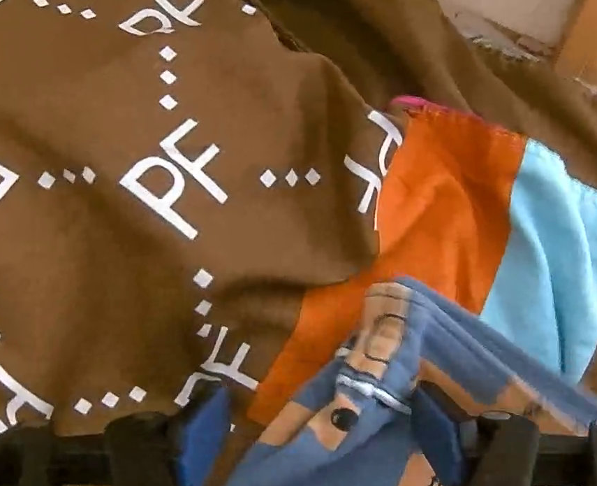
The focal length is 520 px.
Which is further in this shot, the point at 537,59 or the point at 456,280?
the point at 537,59

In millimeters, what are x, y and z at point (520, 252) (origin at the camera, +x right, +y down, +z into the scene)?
(83, 3, 183)

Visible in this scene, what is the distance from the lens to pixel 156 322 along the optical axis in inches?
6.00

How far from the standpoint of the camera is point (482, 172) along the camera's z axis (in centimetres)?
18.3

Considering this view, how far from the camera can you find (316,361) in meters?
0.168

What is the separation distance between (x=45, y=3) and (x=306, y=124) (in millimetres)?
104

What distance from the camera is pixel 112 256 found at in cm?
14.6

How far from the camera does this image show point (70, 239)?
0.467ft

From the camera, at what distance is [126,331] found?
0.497 ft

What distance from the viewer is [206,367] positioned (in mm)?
161

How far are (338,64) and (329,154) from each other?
6.2 cm

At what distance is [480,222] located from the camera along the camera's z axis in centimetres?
18.6

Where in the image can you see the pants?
(351, 475)

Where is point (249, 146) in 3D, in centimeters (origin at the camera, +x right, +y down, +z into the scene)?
(-1.5, -3.0, 16.2)

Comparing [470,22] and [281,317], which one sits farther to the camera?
[470,22]

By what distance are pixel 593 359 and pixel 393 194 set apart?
0.106m

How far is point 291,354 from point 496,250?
0.085 m
